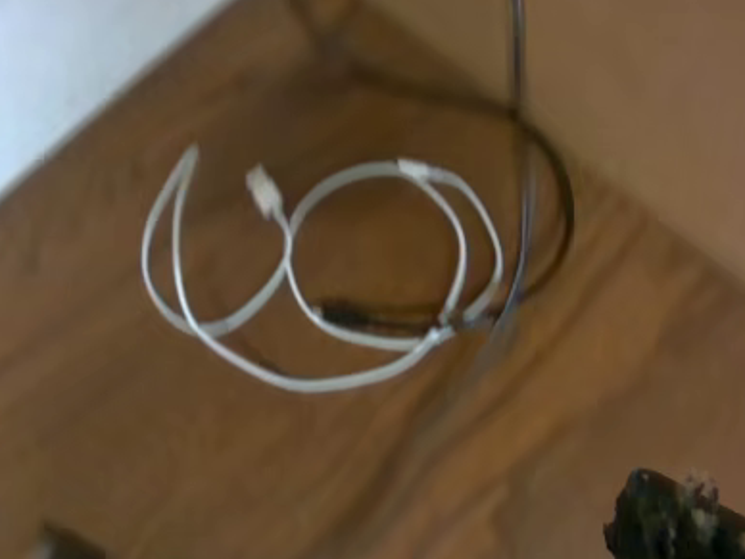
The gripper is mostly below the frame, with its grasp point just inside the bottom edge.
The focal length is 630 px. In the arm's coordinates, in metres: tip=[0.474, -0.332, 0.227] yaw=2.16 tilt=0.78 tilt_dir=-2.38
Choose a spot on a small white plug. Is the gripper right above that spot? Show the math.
Small white plug: pixel (265, 194)
Where the gripper would land: (363, 542)
Error right in the image ≈ -0.051 m
Error up in the image ≈ 0.196 m
Image right, in the arm's axes = (cos(yaw), sin(yaw)) = (cos(2.16), sin(2.16)) = (-0.556, 0.831)
Image up, in the arm's axes = (-sin(yaw), cos(yaw)) = (-0.831, -0.556)
Move = error right · image right + error up · image up = -0.051 · (-0.556, 0.831) + 0.196 · (-0.831, -0.556) = (-0.135, -0.151) m
New position = tip + move = (0.474, -0.332) + (-0.135, -0.151) = (0.339, -0.483) m
Distance to move = √((-0.135)² + (-0.151)²) = 0.203 m
Lined up (within 0.02 m)? 0.203 ≥ 0.02, so no
